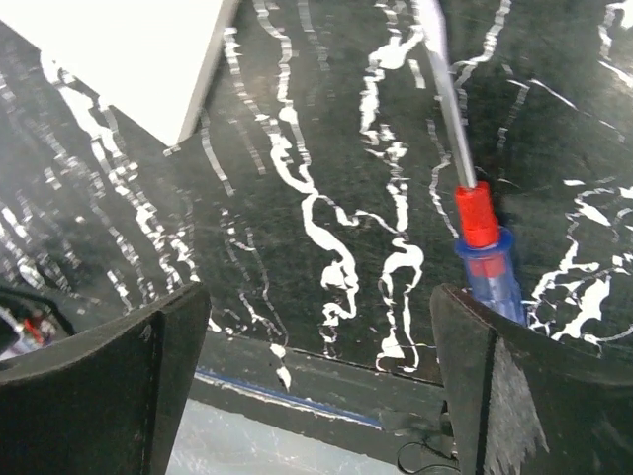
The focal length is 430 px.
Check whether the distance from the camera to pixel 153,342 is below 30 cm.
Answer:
Yes.
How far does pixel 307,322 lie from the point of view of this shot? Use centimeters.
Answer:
Around 28.9 cm.
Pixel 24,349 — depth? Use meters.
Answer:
Around 0.528 m.
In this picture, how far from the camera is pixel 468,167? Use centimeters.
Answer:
Around 16.7 cm.
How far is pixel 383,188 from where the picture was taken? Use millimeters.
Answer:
Around 201 mm.
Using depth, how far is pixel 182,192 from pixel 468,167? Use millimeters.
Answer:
Around 173 mm.
